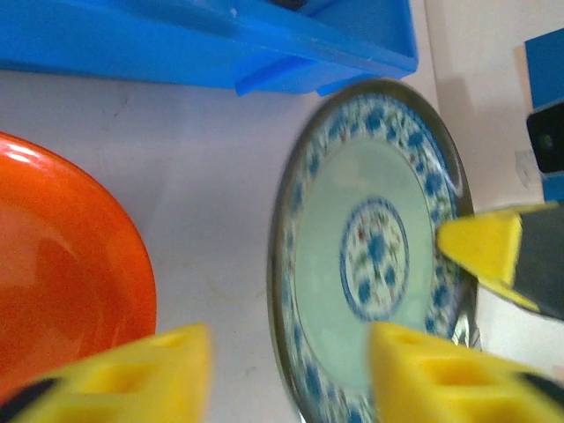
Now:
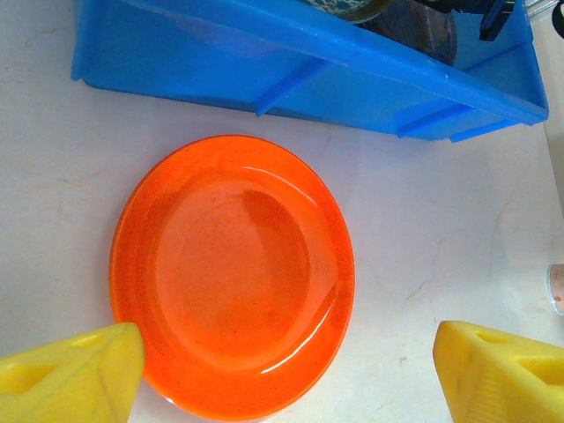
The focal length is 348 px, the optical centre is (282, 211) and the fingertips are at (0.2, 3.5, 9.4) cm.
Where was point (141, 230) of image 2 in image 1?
out of view
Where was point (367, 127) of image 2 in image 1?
[189, 82]
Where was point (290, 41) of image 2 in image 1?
out of view
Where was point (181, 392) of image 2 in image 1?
out of view
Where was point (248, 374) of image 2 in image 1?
out of view
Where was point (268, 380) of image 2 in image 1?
out of view
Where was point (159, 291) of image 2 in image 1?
out of view
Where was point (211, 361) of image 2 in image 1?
out of view
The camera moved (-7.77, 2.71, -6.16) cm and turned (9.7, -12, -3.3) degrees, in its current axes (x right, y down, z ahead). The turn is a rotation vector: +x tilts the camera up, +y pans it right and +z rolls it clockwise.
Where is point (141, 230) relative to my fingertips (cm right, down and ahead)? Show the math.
In image 1: out of view, so can't triangulate
Estimated depth ~ 16.1 cm
Right of the camera = (x - centre x) * depth / focal length = (141 - 282) * 16.1 / 348 = -6.5 cm
Down from the camera = (y - centre y) * depth / focal length = (230 - 211) * 16.1 / 348 = 0.9 cm
From the fingertips = (right, down, depth) - fingertips = (-6.5, 0.9, 16.1) - (0.2, 3.5, 9.4) = (-6.7, -2.6, 6.7) cm
Would the fingertips close on that exact spot? no
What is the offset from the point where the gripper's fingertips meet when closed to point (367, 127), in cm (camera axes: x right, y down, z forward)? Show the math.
In image 1: (189, 82)
Lens distortion: small
With the camera's turn undone = (189, 82) rotated by (-9.7, 12, 3.3) degrees = (272, 146)
Shift in x = 272 - 367 = -95 px
Pixels from centre = 272 - 282 = -10 px
Depth = (focal length * move right - pixels from centre * move ahead) / shift = (348 * (-7.77) - (-10) * (-6.16)) / (-95) = (-2703.96 - 61.6) / (-95) = -2765.56 / (-95) = 29.1 cm
Right of the camera = (x - centre x) * depth / focal length = (367 - 282) * 29.1 / 348 = 7.1 cm
Down from the camera = (y - centre y) * depth / focal length = (127 - 211) * 29.1 / 348 = -7.0 cm
From the fingertips = (right, down, depth) - fingertips = (7.1, -7.0, 29.1) - (0.2, 3.5, 9.4) = (6.9, -10.5, 19.7) cm
Would the fingertips close on that exact spot? no
